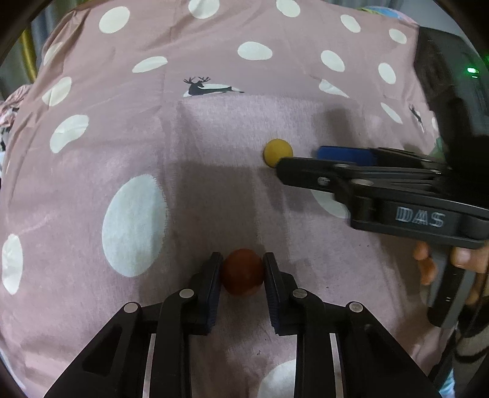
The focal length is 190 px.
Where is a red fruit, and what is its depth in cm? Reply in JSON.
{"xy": [241, 275], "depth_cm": 10.5}
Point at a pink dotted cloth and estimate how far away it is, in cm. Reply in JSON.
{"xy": [213, 190], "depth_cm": 14.5}
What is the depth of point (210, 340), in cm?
9.9
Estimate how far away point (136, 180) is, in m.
0.121
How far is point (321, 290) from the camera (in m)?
0.128
